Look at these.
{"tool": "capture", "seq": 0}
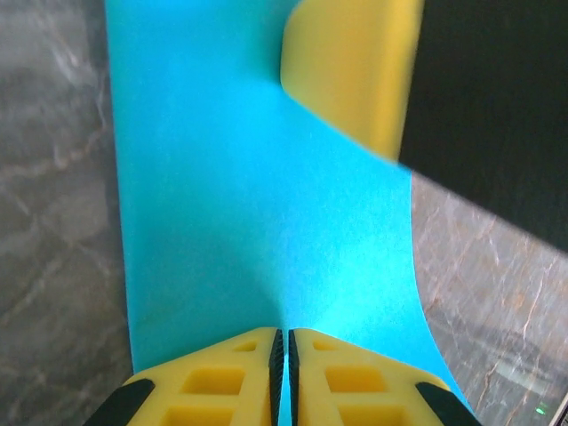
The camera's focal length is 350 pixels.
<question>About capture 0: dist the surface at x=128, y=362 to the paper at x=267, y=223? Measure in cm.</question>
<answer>4.1 cm</answer>
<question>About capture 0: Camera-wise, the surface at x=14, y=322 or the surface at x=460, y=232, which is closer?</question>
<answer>The surface at x=14, y=322</answer>
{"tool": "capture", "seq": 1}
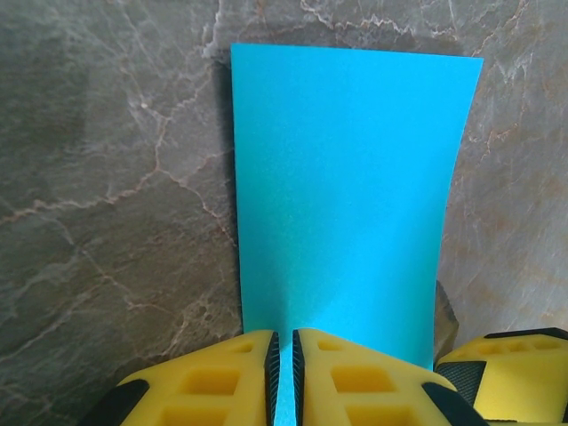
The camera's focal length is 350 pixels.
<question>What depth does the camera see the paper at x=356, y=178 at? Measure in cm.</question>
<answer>9.8 cm</answer>
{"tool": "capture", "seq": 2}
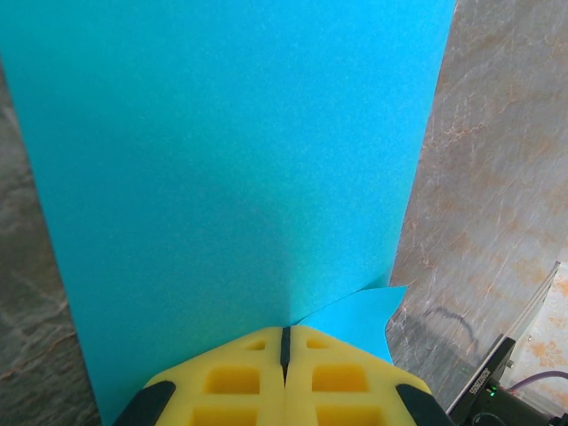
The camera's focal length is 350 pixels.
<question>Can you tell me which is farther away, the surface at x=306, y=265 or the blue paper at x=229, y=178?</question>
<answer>The surface at x=306, y=265</answer>
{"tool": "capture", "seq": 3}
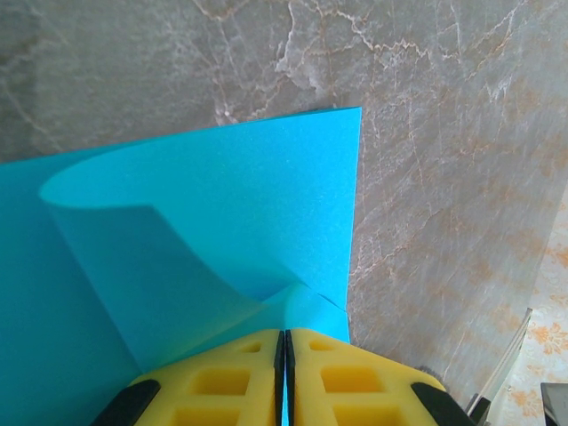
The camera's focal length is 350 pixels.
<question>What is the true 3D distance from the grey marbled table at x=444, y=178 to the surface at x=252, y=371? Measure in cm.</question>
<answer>11.8 cm</answer>
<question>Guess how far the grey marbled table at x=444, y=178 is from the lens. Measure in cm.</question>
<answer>14.8 cm</answer>
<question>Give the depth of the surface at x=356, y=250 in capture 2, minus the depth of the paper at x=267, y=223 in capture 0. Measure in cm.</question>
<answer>2.1 cm</answer>
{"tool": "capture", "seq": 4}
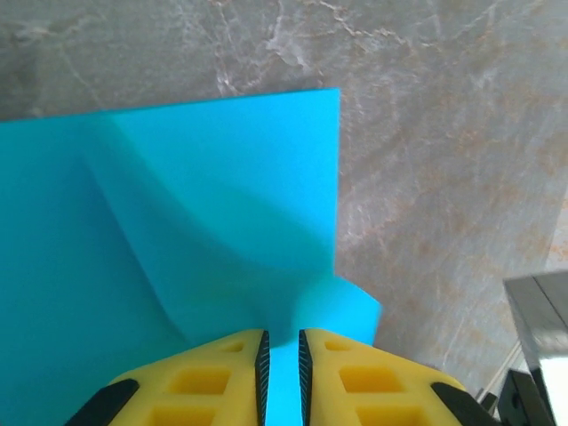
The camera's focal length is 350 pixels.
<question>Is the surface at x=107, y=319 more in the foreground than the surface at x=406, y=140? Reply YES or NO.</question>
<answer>YES</answer>
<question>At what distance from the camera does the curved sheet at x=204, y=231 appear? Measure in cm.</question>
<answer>8.2 cm</answer>
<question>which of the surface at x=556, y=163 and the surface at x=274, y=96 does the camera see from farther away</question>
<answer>The surface at x=556, y=163</answer>
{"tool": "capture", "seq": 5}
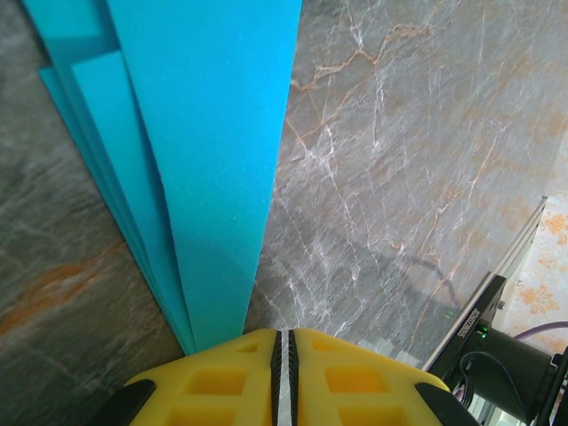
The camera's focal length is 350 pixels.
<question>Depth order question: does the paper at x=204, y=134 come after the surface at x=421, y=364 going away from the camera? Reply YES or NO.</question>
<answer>NO</answer>
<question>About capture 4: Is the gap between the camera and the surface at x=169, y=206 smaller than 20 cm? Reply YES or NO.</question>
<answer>YES</answer>
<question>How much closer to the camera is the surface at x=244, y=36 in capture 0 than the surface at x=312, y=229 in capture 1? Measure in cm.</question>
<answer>2.1 cm</answer>
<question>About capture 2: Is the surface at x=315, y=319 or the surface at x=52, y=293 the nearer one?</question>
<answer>The surface at x=52, y=293</answer>
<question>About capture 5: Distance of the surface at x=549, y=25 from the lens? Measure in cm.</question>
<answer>20.8 cm</answer>
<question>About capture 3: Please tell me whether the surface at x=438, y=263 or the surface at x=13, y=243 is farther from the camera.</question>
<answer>The surface at x=438, y=263</answer>
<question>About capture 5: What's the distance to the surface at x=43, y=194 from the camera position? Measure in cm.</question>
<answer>4.6 cm</answer>
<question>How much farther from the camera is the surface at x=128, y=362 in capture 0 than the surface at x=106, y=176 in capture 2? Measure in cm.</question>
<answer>2.1 cm</answer>
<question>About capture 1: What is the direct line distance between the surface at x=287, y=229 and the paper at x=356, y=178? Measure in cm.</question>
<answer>2.6 cm</answer>
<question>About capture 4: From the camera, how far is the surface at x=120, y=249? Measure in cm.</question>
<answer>7.0 cm</answer>
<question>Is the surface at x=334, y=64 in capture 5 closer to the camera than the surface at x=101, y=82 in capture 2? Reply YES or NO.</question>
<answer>NO</answer>
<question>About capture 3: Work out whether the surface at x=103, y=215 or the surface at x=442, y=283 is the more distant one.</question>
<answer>The surface at x=442, y=283</answer>
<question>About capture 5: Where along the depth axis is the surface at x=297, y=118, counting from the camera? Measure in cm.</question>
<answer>7.7 cm</answer>
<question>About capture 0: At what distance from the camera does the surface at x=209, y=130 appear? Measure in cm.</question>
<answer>7.0 cm</answer>
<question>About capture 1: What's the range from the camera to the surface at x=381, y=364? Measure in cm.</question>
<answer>7.0 cm</answer>
